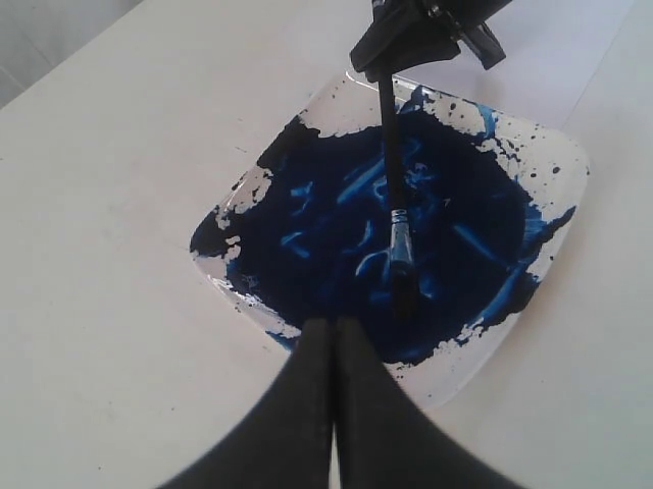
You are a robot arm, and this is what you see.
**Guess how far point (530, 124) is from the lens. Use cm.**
37.0 cm

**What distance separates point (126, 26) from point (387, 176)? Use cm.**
40.5 cm

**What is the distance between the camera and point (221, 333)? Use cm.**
36.7 cm

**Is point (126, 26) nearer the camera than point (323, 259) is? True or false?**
False

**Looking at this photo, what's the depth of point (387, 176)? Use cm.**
38.8 cm

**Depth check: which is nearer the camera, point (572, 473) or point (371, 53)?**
Point (572, 473)

